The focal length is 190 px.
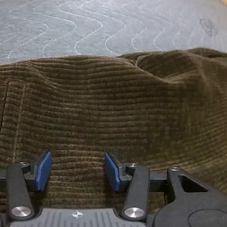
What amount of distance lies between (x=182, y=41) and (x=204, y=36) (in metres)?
0.13

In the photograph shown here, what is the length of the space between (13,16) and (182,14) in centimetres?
47.3

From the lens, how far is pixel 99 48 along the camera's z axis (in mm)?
308

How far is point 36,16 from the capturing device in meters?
0.33

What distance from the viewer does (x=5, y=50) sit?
253 mm

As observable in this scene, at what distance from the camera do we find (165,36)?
390mm

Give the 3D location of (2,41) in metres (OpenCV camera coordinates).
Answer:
(-0.176, -0.119, 0.264)

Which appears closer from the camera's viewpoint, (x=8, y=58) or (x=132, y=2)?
(x=8, y=58)

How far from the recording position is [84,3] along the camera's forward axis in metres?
0.40

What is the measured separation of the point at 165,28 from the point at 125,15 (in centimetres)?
9.8

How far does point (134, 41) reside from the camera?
0.35 meters

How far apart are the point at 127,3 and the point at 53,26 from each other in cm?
24.1

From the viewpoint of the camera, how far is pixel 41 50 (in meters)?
0.27

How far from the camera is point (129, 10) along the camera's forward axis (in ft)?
1.42

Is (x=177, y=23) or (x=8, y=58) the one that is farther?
(x=177, y=23)

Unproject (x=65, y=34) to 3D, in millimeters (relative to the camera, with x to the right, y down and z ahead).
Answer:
(-80, -138, 312)

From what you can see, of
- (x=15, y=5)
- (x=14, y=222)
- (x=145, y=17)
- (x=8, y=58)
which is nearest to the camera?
(x=14, y=222)
